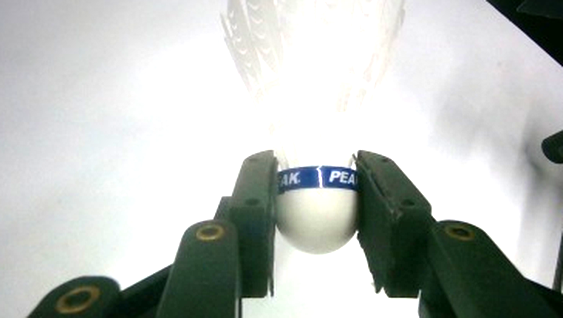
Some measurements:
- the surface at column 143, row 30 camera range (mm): 214
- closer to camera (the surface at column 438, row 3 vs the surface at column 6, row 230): surface at column 6, row 230
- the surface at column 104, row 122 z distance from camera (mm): 183
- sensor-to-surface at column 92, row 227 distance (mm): 161
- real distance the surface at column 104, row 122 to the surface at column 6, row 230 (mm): 67
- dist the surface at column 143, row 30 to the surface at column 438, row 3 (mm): 290
